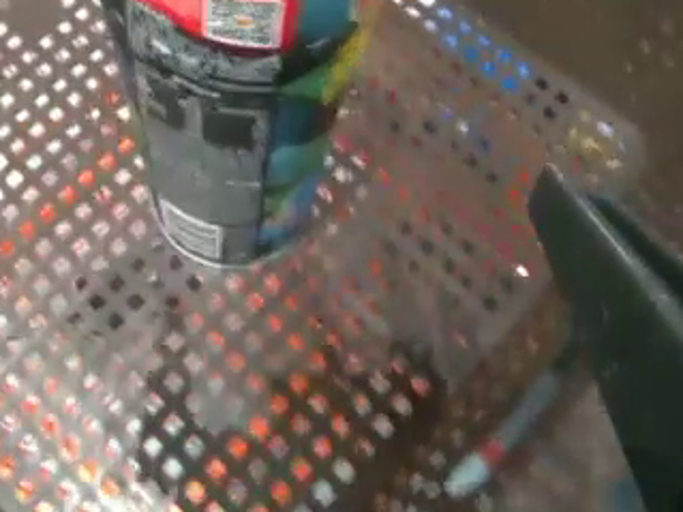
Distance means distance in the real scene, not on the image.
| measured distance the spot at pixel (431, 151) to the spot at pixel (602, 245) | 20.5 cm |
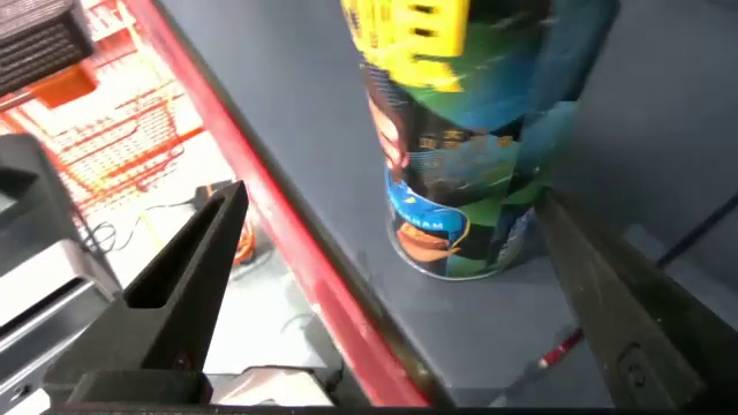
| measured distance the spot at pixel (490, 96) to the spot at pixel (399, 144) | 3.4 cm |
